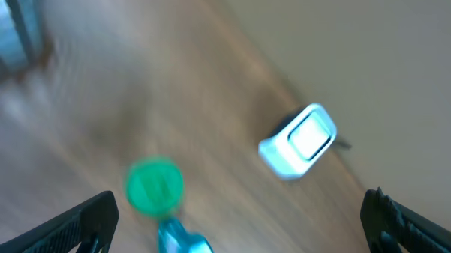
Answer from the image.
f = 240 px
For horizontal centring in the image, the white barcode scanner has to move to the left.
If the robot picked up the teal bottle, it would carry it to the white barcode scanner by moving it to the right in the frame.
the on-screen vertical direction for getting the white barcode scanner to the teal bottle is down
Judged by distance to the camera, the white barcode scanner versus the teal bottle is farther.
